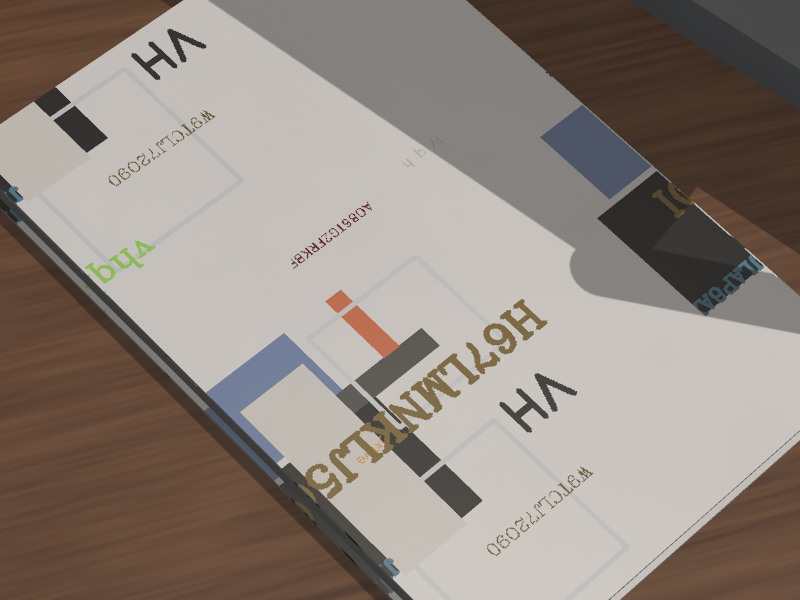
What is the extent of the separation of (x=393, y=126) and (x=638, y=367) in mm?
82

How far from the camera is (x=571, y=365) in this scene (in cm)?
58.3

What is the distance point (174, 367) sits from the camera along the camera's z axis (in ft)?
1.901

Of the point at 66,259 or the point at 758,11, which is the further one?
the point at 758,11

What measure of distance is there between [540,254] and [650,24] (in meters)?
0.081

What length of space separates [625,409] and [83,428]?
11.8cm

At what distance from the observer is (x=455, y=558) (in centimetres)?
55.6

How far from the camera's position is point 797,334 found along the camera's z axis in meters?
0.594

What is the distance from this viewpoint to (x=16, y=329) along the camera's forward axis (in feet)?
1.914

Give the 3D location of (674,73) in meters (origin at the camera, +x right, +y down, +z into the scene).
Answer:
(0.066, -0.055, 0.639)

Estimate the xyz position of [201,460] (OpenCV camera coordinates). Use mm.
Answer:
(-43, 35, 572)

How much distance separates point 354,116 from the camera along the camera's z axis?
61.1cm

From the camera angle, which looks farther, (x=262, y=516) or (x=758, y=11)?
(x=758, y=11)

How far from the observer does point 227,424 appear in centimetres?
57.5

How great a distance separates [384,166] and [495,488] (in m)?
0.085

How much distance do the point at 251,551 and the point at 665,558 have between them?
8.9cm

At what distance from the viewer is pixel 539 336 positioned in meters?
0.586

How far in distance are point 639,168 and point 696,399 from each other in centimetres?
6.1

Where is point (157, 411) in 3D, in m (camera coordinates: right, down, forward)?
(-0.053, 0.024, 0.577)

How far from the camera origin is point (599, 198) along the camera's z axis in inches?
23.89
